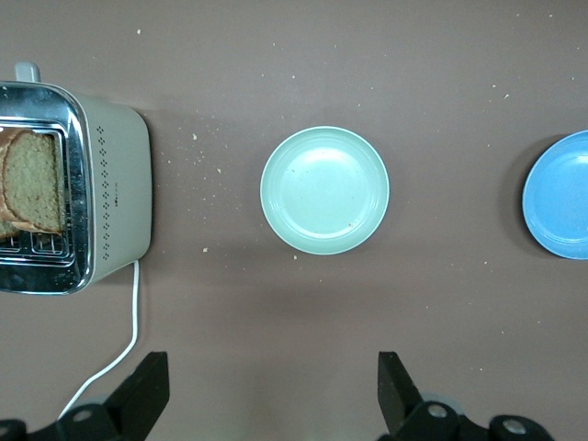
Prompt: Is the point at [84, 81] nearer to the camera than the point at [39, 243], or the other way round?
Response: the point at [39, 243]

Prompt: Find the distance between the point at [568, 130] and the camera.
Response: about 53.8cm

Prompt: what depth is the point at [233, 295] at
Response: about 60.7cm

